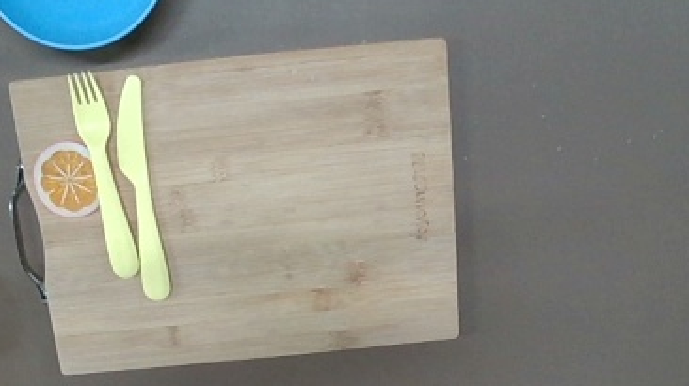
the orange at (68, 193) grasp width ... 5 centimeters
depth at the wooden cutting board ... 56 centimeters
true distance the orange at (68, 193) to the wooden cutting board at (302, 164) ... 18 centimeters
